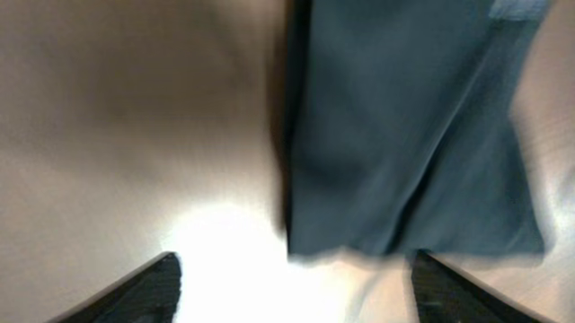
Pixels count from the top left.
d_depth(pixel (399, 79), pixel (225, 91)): 3.5 centimeters
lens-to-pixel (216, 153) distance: 17.2 centimeters
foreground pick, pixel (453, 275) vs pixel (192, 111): pixel (453, 275)
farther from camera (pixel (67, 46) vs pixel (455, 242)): pixel (455, 242)
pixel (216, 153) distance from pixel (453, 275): 13.5 centimeters
